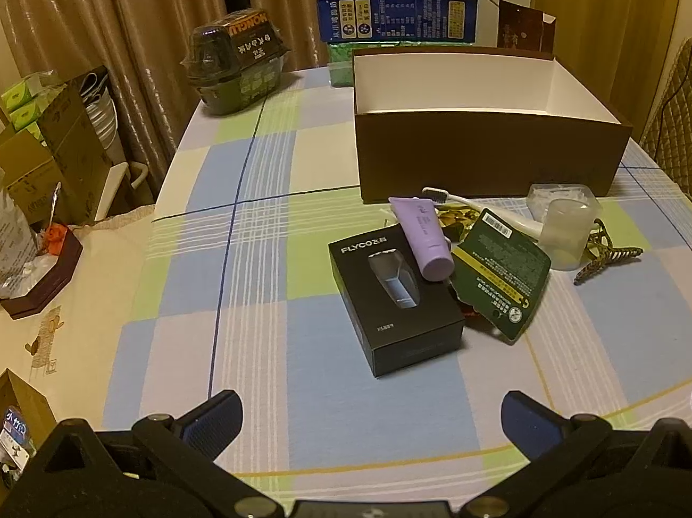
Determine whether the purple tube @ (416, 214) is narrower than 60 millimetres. Yep.
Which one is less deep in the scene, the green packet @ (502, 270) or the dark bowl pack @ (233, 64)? green packet
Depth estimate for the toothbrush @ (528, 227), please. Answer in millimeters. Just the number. 421
